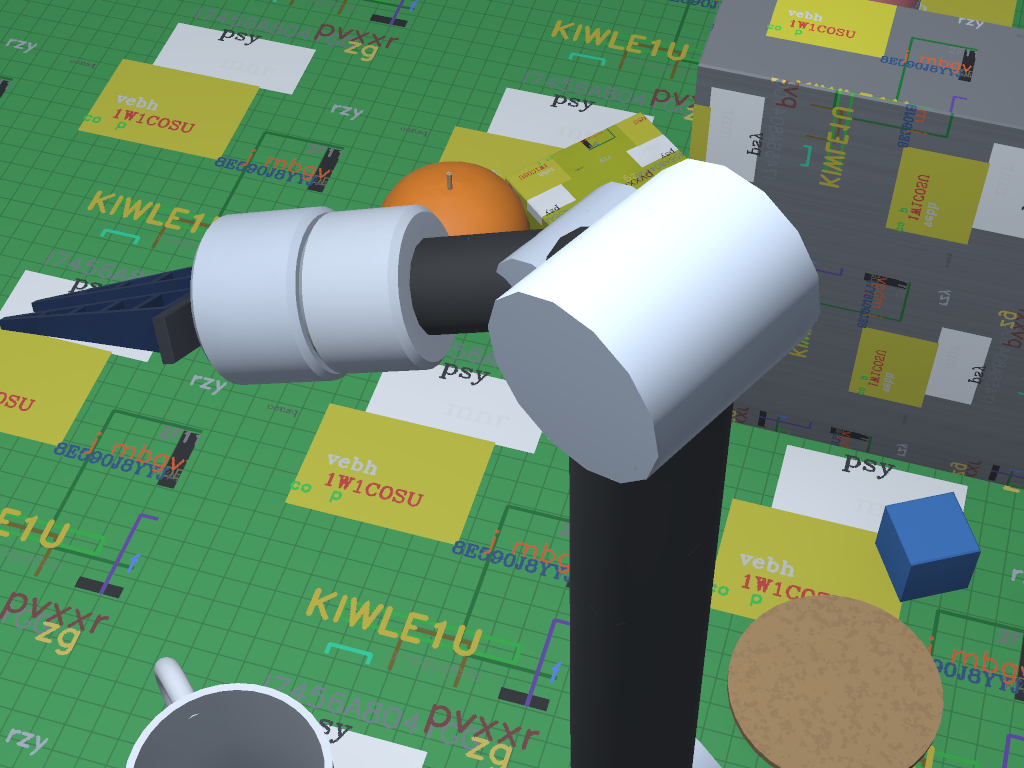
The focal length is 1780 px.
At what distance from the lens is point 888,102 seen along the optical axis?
0.688 meters

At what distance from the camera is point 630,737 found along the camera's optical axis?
0.530 m

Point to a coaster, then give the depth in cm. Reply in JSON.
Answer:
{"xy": [834, 687], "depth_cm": 77.9}

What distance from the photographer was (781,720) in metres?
0.769

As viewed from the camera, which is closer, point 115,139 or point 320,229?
point 320,229

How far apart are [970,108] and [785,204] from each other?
0.304 feet

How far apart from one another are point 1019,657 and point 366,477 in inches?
12.29

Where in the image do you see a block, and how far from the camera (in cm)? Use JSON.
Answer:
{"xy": [927, 546], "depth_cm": 78.9}

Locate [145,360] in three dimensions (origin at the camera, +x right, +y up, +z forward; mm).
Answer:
(-186, 12, 901)

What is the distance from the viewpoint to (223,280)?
724mm

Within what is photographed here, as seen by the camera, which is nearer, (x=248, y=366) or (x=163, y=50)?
(x=248, y=366)

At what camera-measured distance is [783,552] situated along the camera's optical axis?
32.54 inches

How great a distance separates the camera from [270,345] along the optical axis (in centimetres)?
72.4

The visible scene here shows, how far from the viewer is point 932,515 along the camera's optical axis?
0.799 m

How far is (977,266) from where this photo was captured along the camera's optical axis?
2.432 ft

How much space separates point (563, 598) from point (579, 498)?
1.206 feet

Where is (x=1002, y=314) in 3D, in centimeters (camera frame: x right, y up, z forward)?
(20.9, 3.0, 75.9)

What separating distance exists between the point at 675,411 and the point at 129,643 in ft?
1.567

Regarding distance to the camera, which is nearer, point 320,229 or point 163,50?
point 320,229
